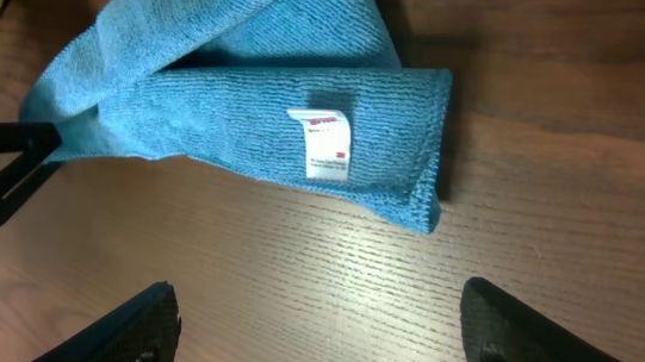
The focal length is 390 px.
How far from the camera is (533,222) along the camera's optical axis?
6.30 inches

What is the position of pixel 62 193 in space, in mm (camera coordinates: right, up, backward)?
(-219, -11, -318)

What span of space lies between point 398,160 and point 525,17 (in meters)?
0.074

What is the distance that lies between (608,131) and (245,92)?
0.138 m

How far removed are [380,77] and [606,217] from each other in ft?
0.332

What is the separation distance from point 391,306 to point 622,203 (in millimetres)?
109

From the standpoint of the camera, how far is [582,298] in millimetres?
158

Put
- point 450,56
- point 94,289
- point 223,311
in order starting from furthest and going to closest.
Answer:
1. point 94,289
2. point 223,311
3. point 450,56

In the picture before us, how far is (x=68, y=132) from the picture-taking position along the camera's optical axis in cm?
25.1

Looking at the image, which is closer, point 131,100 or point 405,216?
point 405,216

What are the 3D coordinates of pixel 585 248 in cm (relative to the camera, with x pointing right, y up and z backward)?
(10.3, -2.6, -15.4)

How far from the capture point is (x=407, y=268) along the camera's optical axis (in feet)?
0.625

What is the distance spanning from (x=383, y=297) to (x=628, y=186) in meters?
0.115

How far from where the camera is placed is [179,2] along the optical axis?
0.512ft

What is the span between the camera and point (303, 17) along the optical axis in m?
0.148

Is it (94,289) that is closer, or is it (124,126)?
(124,126)

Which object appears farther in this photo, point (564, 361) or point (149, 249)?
point (149, 249)

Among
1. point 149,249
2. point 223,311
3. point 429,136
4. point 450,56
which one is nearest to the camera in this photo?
point 429,136

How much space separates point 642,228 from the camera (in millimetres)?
144

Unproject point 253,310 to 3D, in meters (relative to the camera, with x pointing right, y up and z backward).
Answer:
(-0.044, -0.081, -0.245)

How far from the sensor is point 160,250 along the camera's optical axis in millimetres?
275

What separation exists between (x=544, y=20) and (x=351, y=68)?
0.242 ft

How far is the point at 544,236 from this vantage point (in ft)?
0.524
